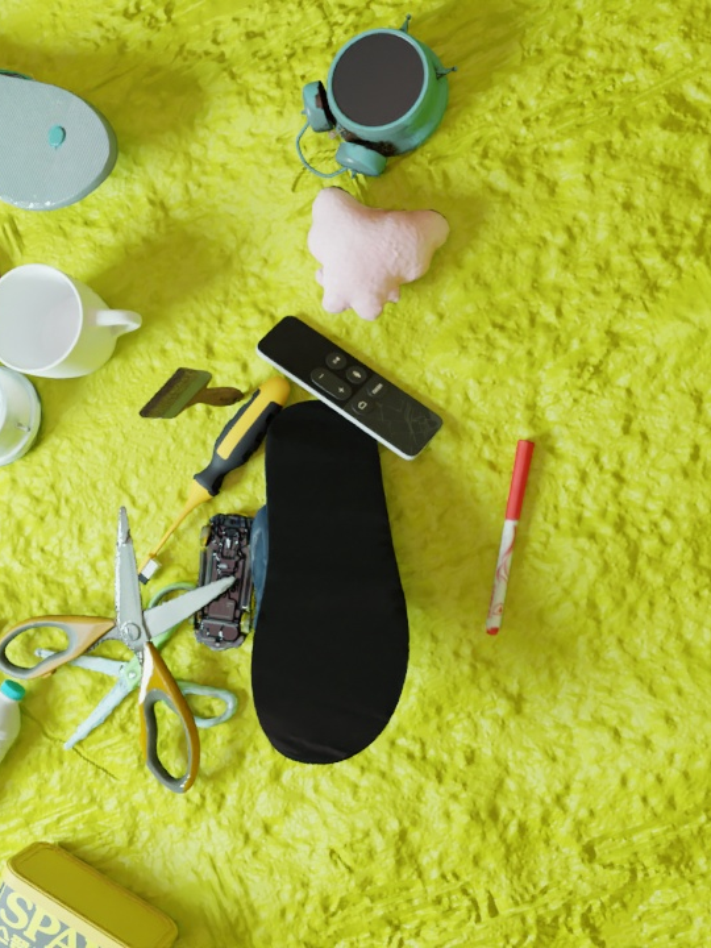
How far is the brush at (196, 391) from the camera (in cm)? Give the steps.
Edge pixels: (140, 415), (242, 391)
Real size across the line of sight: about 7.5 cm
Size in pixels = sqrt((242 - 140)^2 + (415 - 391)^2) = 105 px
Focal length: about 1210 px
Distance from the camera = focal length * real size / size in pixels = 1210 * 7.5 / 105 = 86.4 cm
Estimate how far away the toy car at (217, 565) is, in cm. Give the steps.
Edge pixels: (232, 514), (219, 650)
Real size across the line of sight: about 10.4 cm
Size in pixels = sqrt((232 - 219)^2 + (650 - 514)^2) = 137 px
Distance from the camera = focal length * real size / size in pixels = 1210 * 10.4 / 137 = 91.9 cm
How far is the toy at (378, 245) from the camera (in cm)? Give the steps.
Edge pixels: (311, 207), (446, 240)
Real size across the line of sight: about 10.1 cm
Size in pixels = sqrt((446 - 311)^2 + (240 - 207)^2) = 139 px
Distance from the camera = focal length * real size / size in pixels = 1210 * 10.1 / 139 = 87.9 cm
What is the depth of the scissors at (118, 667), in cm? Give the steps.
Edge pixels: (33, 653), (189, 585)
Real size across the line of sight: about 13.3 cm
Size in pixels = sqrt((189 - 33)^2 + (653 - 585)^2) = 170 px
Distance from the camera = focal length * real size / size in pixels = 1210 * 13.3 / 170 = 94.7 cm
